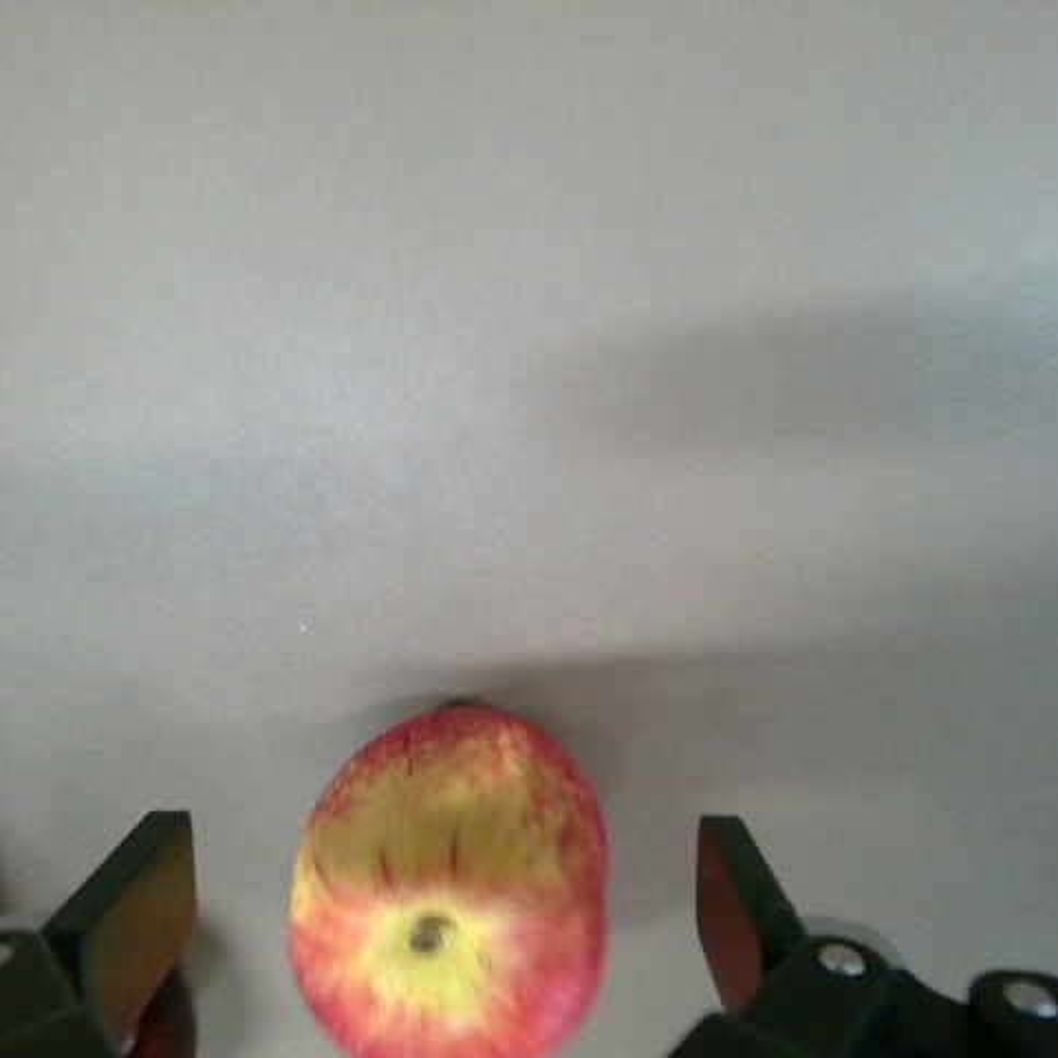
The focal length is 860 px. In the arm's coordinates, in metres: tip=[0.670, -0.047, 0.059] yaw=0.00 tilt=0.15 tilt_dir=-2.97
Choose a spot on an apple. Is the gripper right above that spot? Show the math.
Apple: at (444, 937)
Where the gripper would land: (444, 861)
Error right in the image ≈ 0.000 m
Error up in the image ≈ -0.015 m
Image right, in the arm's axes = (cos(yaw), sin(yaw)) = (cos(0.00), sin(0.00)) = (1.000, 0.000)
Image up, in the arm's axes = (-sin(yaw), cos(yaw)) = (0.000, 1.000)
Move = error right * image right + error up * image up = 0.000 * (1.000, 0.000) + (-0.015) * (0.000, 1.000) = (0.000, -0.015) m
Goal = tip + move = (0.670, -0.047) + (0.000, -0.015) = (0.670, -0.062) m
Length of the move = sqrt(0.000^2 + (-0.015)^2) = 0.015 m
Lined up (within 0.02 m)? 0.015 < 0.02, so yes
